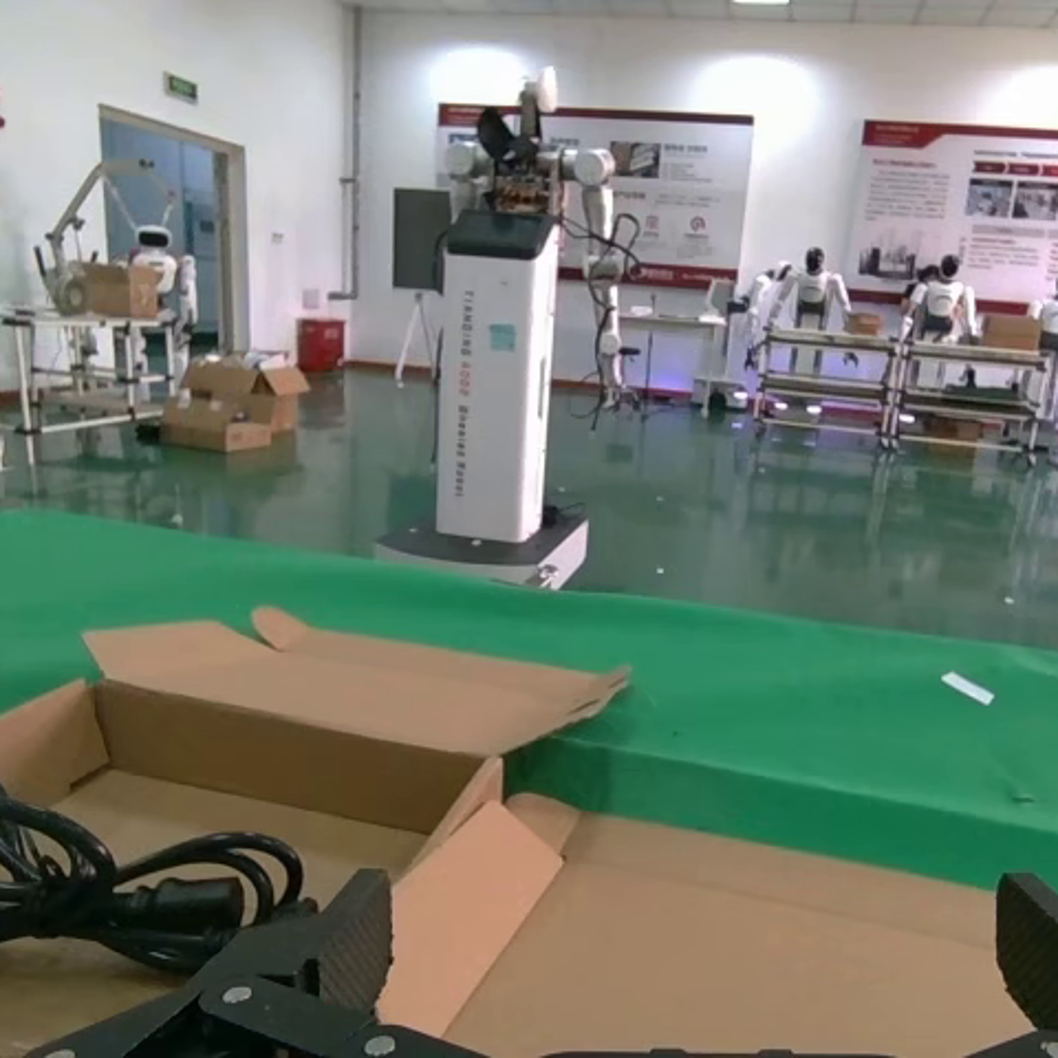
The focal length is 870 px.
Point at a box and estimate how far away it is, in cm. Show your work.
Location: (1003, 331)
Edges: (984, 330), (1039, 335)
Size in the image = √((1039 - 984)² + (335 - 330)²) = 55 px
Real size ≈ 34.8 cm
Depth = focal length × real size / size in the image = 870 × 34.8 / 55 = 550.5 cm
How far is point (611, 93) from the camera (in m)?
6.241
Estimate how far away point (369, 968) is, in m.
0.136
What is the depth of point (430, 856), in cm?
34.5
